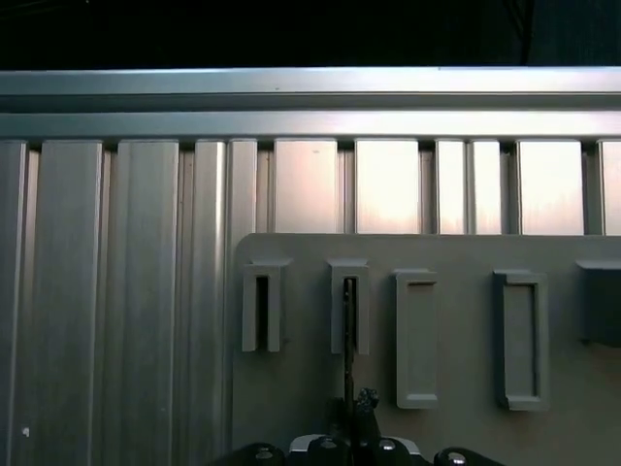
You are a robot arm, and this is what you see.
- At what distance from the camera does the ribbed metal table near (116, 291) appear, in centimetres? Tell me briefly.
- Along the camera's viewing axis, the ribbed metal table near (116, 291) is 18.6 centimetres out.
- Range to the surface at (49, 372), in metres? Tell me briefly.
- The surface at (49, 372) lies at roughly 0.184 metres from the camera.
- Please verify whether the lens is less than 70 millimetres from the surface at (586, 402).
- no
